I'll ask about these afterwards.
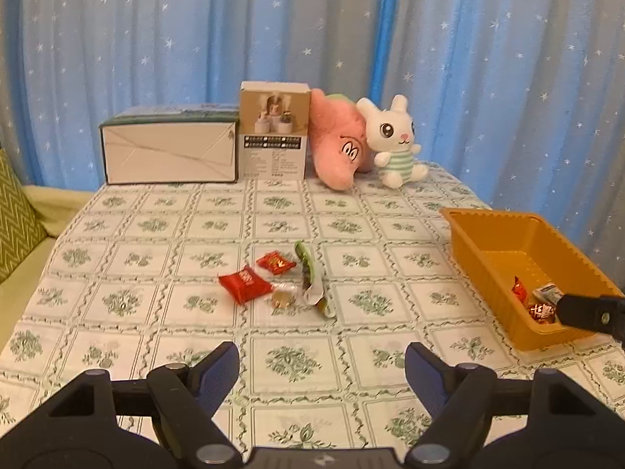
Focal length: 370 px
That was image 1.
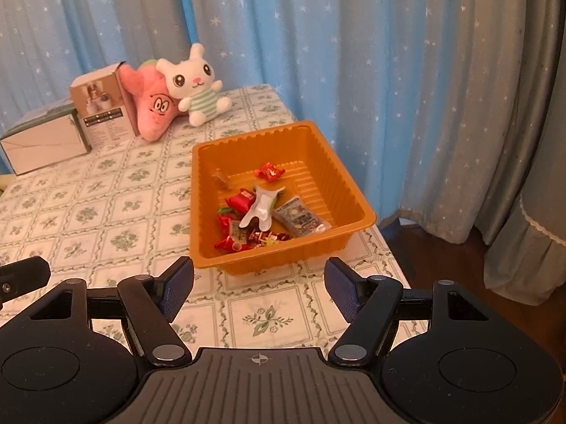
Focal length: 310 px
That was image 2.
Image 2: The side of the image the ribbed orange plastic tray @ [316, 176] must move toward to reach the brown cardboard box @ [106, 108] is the left.
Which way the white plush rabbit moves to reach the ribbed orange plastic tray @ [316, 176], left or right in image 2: right.
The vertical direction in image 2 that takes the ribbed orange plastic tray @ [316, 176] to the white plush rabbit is up.
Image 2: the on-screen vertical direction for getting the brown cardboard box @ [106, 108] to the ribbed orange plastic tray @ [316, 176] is down
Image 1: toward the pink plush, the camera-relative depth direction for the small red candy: farther
